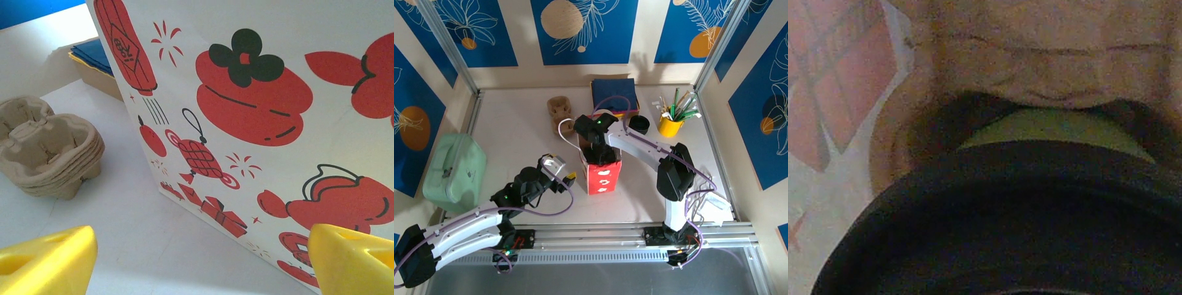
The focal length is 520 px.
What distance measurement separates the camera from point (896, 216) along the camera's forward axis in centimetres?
8.0

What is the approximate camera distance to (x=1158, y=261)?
0.231 feet

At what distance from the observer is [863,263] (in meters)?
0.085

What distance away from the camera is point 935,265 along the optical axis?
0.237 feet

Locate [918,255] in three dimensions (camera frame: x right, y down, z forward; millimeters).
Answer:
(-10, 16, 77)

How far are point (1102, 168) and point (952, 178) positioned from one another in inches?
0.89

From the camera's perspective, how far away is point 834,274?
8.4cm

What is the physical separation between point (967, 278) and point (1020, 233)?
0.40 inches

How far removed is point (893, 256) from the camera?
82 millimetres

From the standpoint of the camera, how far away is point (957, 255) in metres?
0.072

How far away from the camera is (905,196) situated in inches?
3.14

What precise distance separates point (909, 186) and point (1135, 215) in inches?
1.39

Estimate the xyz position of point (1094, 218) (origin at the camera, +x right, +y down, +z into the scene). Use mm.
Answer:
(16, 11, 75)

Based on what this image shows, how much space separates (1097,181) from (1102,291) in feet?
0.059

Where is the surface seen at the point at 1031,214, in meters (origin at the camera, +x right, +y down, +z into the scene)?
(0.007, 0.010, 0.076)

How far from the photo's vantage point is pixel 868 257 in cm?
8.4
